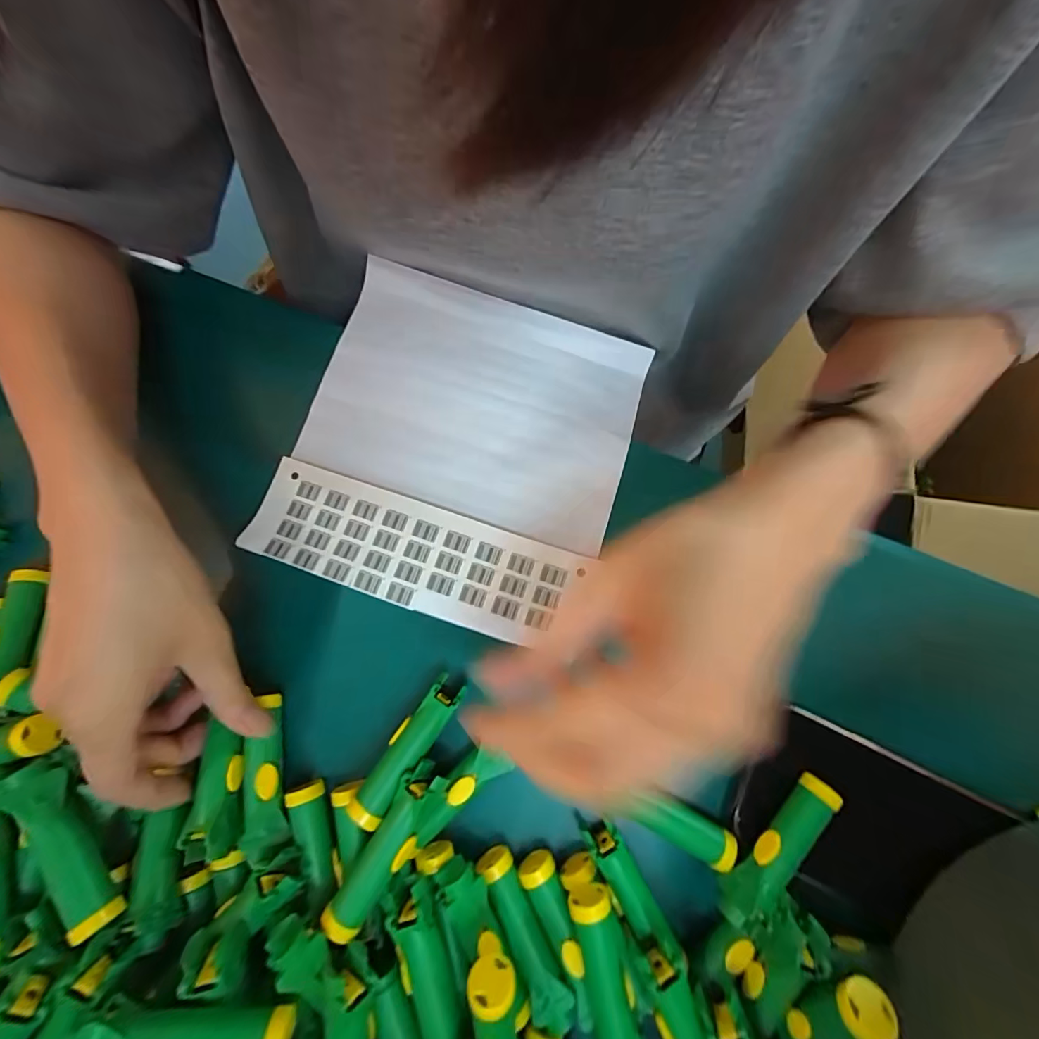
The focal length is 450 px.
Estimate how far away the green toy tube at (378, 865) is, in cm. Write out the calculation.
Endpoints: (422, 787), (329, 941)
True size: about 9.0 cm
Size in the image = sqrt((422 - 329)^2 + (941 - 787)^2) = 180 px
Distance from the camera = focal length * true size / size in the image = 450 * 9.0 / 180 = 22.5 cm
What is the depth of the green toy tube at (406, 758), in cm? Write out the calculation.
Endpoints: (452, 685), (357, 825)
True size: about 9.1 cm
Size in the image = sqrt((452 - 357)^2 + (825 - 685)^2) = 169 px
Distance from the camera = focal length * true size / size in the image = 450 * 9.1 / 169 = 24.2 cm
